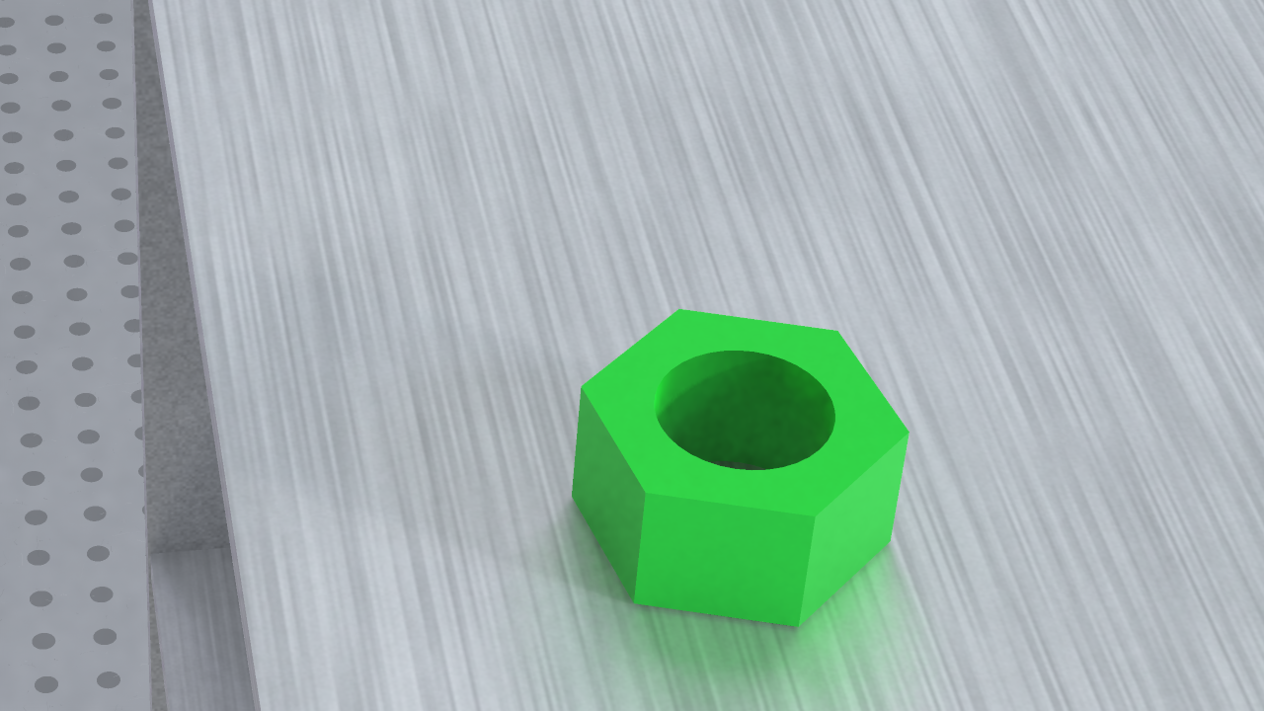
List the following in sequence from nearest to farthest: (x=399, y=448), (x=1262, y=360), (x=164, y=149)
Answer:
(x=399, y=448), (x=1262, y=360), (x=164, y=149)

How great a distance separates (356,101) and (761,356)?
103mm

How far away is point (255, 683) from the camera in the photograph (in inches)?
16.65

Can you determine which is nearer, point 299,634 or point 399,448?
point 299,634

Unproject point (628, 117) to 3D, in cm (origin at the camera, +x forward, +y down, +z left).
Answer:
(52.2, -3.8, 0.1)

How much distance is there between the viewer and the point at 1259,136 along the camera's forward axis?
53.1 cm

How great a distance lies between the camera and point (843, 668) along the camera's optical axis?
1.413 feet

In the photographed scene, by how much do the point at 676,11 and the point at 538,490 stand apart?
0.400 feet

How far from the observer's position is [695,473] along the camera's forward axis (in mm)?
427

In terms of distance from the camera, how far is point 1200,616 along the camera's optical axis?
44.3 centimetres

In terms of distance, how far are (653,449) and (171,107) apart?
0.12 meters

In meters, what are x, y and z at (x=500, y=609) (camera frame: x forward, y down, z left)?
(0.434, 0.034, 0.018)

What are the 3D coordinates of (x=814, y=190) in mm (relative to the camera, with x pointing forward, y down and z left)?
(511, -26, -28)

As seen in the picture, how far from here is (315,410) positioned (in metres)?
0.46

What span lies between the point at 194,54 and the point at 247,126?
0.070ft

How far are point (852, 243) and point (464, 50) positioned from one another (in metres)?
0.08

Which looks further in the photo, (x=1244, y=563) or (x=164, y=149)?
(x=164, y=149)

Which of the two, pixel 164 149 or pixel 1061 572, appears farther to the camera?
pixel 164 149

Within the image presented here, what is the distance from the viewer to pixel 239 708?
0.64m

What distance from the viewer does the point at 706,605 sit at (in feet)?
1.43

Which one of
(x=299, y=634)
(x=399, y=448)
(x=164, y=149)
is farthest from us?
(x=164, y=149)

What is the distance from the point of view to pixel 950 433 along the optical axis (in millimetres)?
469

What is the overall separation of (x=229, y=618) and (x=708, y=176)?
0.19 m
